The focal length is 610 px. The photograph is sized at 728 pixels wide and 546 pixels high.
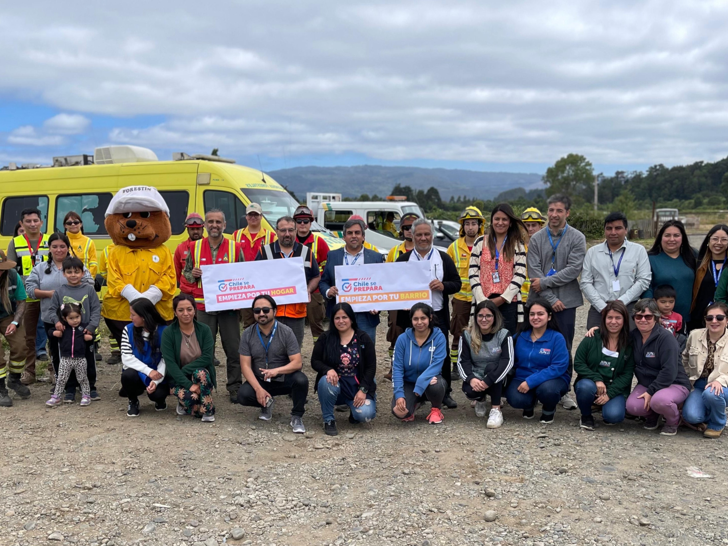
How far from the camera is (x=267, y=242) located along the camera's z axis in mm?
6652

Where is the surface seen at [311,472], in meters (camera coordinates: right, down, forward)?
(-0.39, 1.50, 4.58)

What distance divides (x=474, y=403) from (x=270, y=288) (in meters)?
2.38

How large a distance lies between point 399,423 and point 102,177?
7516mm

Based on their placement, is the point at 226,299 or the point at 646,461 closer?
the point at 646,461

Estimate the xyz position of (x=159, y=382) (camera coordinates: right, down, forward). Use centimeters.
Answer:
(-193, 103, 576)

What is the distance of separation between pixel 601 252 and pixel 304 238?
3.18m

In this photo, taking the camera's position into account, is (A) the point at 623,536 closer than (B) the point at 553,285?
Yes

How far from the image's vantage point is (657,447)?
497 centimetres

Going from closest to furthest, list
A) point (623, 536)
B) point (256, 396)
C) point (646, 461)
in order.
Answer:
1. point (623, 536)
2. point (646, 461)
3. point (256, 396)

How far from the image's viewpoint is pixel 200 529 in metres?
3.73

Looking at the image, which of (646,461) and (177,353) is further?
(177,353)

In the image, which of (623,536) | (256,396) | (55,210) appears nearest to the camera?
(623,536)

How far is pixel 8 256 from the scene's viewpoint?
7.17 m

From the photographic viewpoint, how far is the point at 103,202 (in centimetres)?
1062

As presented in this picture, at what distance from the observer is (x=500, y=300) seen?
592cm

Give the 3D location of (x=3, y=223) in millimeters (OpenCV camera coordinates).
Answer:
(-6661, -923, 11323)

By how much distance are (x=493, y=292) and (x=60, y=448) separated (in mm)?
4086

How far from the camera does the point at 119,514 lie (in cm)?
390

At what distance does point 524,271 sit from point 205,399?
3264 millimetres

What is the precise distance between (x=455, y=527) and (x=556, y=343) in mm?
2364

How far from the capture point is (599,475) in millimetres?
4402

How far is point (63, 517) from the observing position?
12.7 feet
